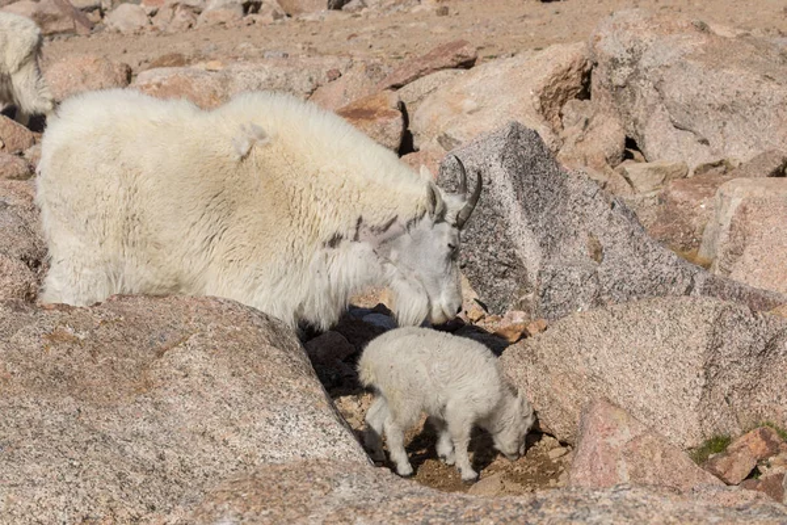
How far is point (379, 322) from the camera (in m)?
9.625
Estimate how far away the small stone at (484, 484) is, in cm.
713.7
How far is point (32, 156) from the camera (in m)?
14.602
